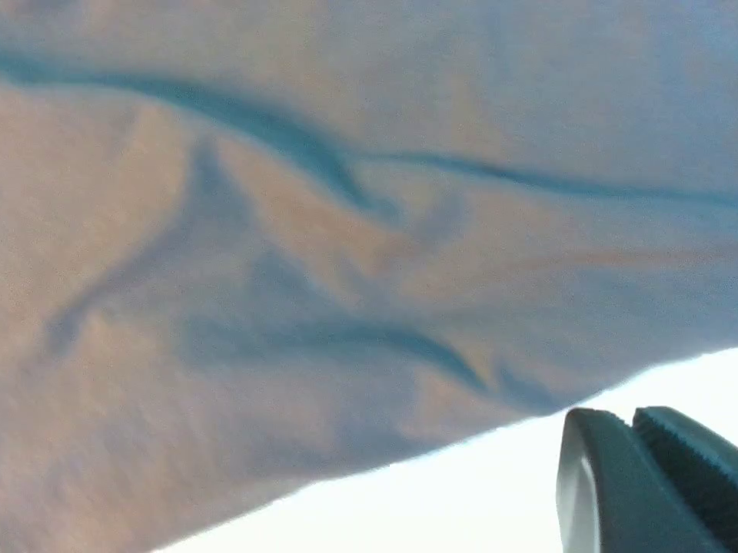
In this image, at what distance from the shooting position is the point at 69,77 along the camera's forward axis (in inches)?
10.16

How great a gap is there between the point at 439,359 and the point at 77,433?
14.0 cm

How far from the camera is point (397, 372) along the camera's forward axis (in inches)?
10.79

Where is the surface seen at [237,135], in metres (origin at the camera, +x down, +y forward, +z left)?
(-0.054, 0.268, 0.051)

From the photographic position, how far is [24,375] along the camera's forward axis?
251 millimetres

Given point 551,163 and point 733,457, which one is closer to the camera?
point 733,457

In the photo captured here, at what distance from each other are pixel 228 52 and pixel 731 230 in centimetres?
21.7

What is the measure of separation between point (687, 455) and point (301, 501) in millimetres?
194

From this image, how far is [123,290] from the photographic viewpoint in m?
0.259

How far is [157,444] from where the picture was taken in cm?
26.0

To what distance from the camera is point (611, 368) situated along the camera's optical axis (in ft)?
0.955

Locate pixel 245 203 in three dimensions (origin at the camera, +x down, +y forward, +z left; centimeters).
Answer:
(-2.8, 26.8, 4.8)

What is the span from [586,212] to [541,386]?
73 millimetres

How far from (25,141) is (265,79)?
0.092 m

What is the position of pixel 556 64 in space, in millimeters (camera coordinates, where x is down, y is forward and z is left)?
(-88, 292, -77)

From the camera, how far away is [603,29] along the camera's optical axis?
0.973 ft

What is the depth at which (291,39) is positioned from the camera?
0.273 meters

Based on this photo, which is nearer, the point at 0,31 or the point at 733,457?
the point at 733,457

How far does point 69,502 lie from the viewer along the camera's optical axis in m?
0.253

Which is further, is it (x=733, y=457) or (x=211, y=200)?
(x=211, y=200)

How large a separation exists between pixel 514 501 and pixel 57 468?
0.179 metres
